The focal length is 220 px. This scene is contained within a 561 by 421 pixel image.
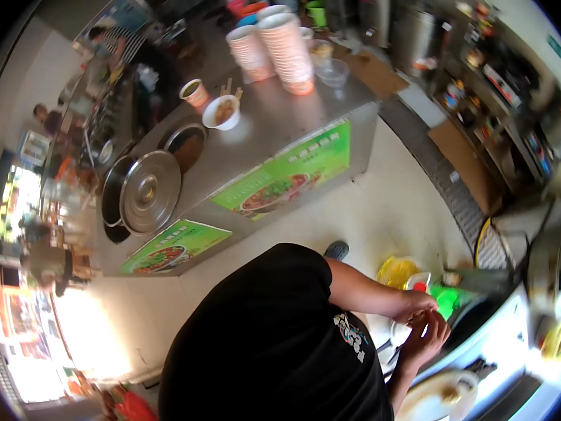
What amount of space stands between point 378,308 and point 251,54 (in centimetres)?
95.0

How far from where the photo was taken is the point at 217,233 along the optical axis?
113.0 centimetres

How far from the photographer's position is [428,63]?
103.0cm

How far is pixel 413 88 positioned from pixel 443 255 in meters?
1.228

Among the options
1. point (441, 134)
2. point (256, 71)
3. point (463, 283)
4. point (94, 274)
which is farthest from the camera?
point (94, 274)

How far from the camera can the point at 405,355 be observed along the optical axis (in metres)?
0.294

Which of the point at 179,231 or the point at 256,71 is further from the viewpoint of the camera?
the point at 179,231

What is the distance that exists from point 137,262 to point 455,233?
1.878 metres

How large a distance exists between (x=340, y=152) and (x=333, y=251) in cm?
60.9

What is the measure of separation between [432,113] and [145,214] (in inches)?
75.21

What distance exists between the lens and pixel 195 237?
1061 mm

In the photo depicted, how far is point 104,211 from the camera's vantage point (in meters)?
1.006

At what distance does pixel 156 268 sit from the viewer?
1.166m

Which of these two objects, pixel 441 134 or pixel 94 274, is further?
pixel 94 274

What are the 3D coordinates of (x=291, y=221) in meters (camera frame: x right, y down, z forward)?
(0.079, 0.073, 1.518)

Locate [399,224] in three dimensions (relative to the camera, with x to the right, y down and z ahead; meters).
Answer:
(0.747, 0.087, 1.214)

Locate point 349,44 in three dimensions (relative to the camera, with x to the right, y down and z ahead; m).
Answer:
(0.647, -1.586, 1.542)

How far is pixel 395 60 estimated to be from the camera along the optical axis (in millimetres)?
1297

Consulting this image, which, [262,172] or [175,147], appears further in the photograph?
[175,147]

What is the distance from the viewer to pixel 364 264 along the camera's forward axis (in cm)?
134.1

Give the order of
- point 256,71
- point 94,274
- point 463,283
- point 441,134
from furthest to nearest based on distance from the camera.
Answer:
point 94,274 → point 441,134 → point 463,283 → point 256,71

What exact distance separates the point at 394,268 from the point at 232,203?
3.054 ft

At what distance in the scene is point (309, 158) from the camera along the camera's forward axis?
0.862 m
